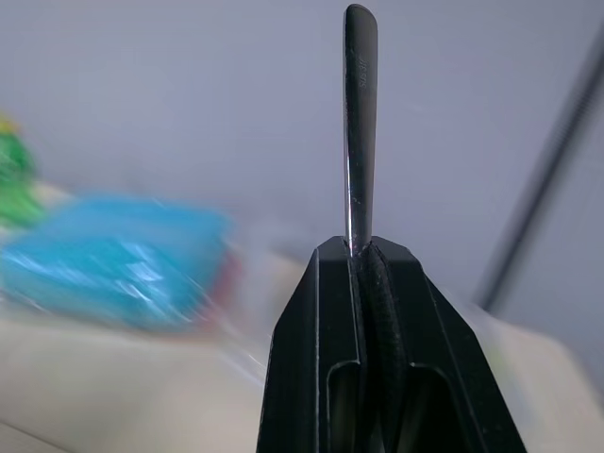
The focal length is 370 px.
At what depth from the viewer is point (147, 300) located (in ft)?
1.17

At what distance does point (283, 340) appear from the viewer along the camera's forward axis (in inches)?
2.43

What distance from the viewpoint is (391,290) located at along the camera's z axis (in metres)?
0.07

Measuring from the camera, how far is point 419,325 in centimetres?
6.1

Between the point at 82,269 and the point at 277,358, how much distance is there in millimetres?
373

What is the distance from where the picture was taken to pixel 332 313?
63 mm

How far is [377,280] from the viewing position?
0.234 feet

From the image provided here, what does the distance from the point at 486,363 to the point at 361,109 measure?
0.07 metres

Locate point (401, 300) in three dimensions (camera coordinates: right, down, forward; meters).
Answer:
(0.018, 0.013, 0.064)

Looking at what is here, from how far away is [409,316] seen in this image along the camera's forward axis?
0.06 metres

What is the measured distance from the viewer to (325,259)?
76 millimetres

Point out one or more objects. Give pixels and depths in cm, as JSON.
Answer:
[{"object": "metal spoon", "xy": [359, 124], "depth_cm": 9.5}]

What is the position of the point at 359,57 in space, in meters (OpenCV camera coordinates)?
(0.016, -0.045, 0.099)
